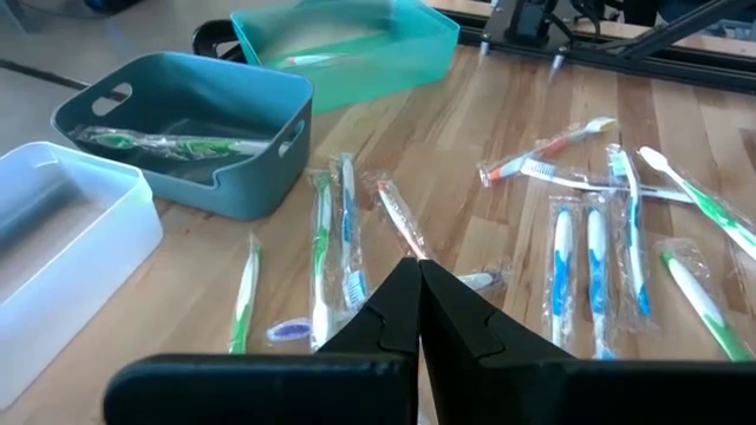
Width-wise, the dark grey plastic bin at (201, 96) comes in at 21.9 centimetres.
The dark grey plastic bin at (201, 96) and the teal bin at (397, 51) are 23.5 centimetres apart.
